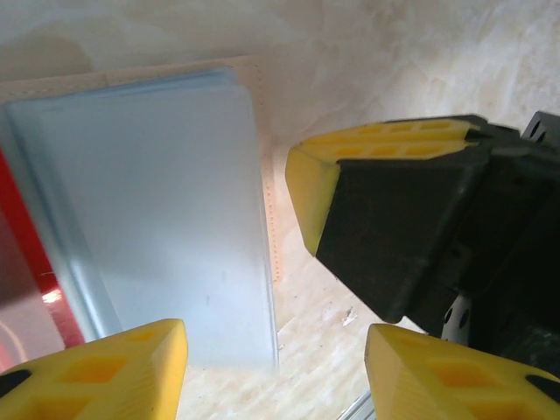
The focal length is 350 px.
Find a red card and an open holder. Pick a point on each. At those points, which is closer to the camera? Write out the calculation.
Red card: at (22, 262), depth ≈ 9.7 cm
Open holder: at (157, 219), depth ≈ 11.8 cm
Compare the depths: 9.7 < 11.8
Closer to the camera: red card
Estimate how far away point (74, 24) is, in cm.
9.4
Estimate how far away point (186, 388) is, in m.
0.163
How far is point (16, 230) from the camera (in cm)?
9.5
